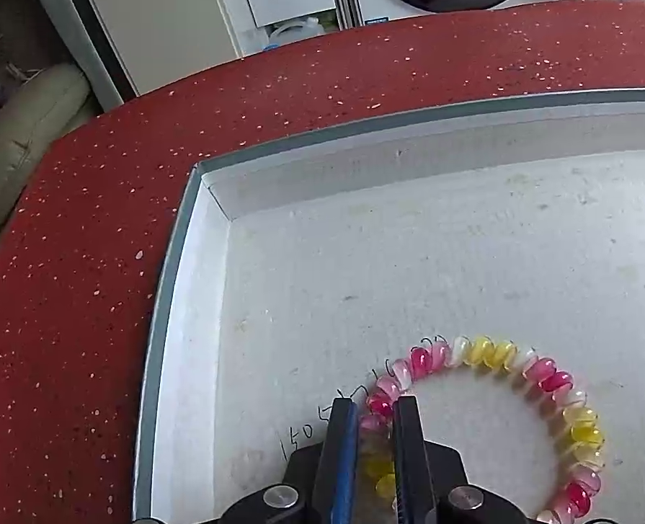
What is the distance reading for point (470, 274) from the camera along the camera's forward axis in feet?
0.50

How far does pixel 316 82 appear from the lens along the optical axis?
277 millimetres

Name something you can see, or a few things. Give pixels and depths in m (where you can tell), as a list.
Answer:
- red worktop (32, 352): 0.198 m
- grey tray (178, 264): 0.152 m
- bracelet (488, 423)

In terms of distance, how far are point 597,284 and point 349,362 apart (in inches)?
3.62

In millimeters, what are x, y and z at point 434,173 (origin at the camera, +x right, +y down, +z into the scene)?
(48, -39, 187)

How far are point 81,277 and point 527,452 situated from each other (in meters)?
0.23

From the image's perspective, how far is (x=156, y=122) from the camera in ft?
1.01

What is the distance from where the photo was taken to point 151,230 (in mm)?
225

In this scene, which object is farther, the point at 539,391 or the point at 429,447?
the point at 539,391

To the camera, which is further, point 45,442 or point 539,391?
point 45,442

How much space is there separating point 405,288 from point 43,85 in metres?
0.96

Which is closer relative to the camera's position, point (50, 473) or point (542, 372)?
point (542, 372)

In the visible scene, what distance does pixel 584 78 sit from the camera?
0.22 metres

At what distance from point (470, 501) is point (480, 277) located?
0.09 meters

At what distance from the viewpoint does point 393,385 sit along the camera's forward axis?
129mm

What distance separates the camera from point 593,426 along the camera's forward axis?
0.336 feet

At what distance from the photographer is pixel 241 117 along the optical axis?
272mm

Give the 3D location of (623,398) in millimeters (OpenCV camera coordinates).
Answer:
(92, 41, 109)
